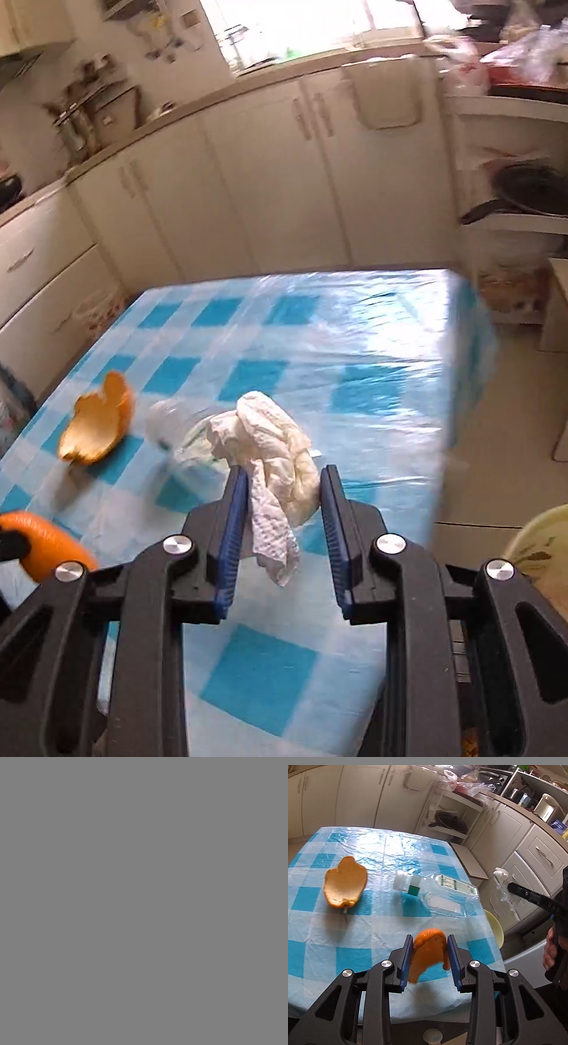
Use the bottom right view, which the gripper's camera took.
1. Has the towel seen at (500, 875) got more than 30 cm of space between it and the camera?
No.
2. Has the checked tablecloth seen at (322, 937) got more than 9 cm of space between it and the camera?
Yes.
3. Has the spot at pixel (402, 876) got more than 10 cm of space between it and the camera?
Yes.
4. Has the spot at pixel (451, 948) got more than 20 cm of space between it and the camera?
No.
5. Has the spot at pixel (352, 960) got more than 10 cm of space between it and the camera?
Yes.
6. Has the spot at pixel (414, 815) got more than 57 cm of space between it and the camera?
Yes.
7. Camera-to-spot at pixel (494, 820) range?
About 68.5 cm.
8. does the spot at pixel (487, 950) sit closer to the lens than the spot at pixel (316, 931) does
No.
